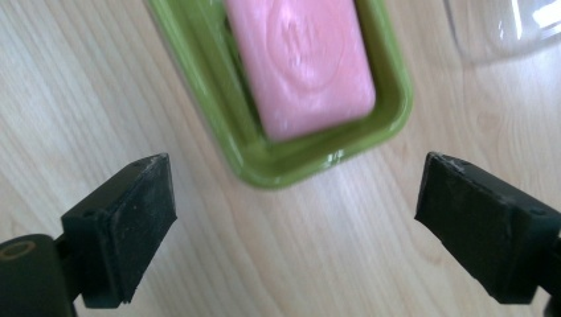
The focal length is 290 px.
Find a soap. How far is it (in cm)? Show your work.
Pixel: (301, 60)
Edges: (248, 72), (361, 40)
Span in pixels = √((361 - 248)² + (72 - 40)²) = 117 px
True span ≈ 5.2 cm
Distance = focal length × true span / span in pixels = 290 × 5.2 / 117 = 12.9 cm
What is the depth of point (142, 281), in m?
0.172
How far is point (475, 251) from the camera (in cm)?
7.1
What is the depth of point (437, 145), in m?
0.182
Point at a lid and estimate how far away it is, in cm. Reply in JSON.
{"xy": [502, 33], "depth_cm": 17.4}
